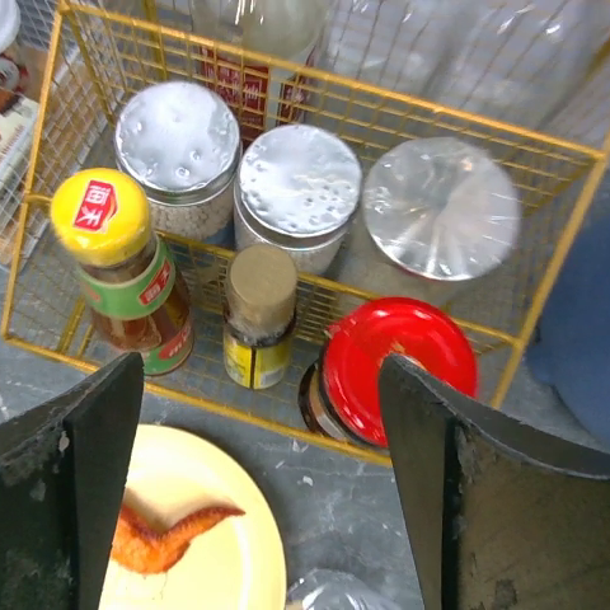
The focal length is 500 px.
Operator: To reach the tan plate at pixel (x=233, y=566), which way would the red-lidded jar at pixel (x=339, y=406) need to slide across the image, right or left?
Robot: left
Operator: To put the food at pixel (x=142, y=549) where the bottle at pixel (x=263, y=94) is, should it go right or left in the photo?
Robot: right
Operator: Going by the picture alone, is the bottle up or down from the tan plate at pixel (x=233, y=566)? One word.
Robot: up
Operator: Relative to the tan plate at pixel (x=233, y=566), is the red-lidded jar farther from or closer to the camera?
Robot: closer
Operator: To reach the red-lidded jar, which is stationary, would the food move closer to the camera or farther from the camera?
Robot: closer
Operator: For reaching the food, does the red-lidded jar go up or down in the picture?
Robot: down
